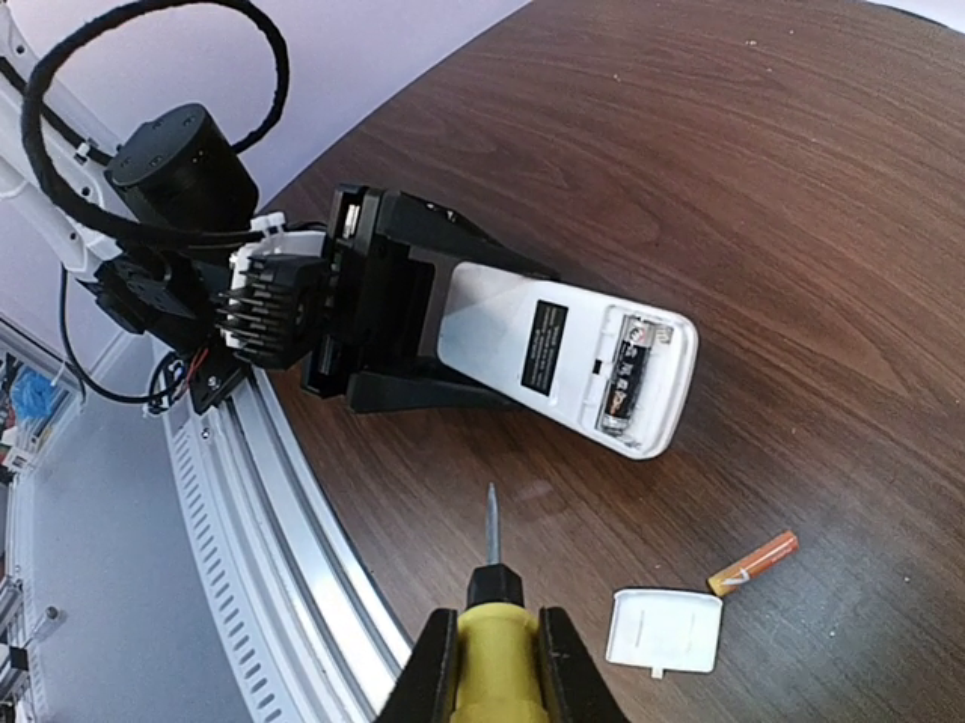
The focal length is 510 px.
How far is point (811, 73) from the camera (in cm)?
32.8
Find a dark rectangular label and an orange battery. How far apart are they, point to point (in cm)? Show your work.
Dark rectangular label: at (551, 315), depth ≈ 20.4 cm
Orange battery: at (781, 546), depth ≈ 18.8 cm
Gap in the image plane ≈ 14.2 cm
Depth gap = 20.4 - 18.8 = 1.6 cm
Distance = sqrt(gap in the image plane^2 + depth gap^2) = sqrt(14.2^2 + 1.6^2) = 14.3 cm
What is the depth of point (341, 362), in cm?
23.3
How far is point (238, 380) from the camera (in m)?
0.405
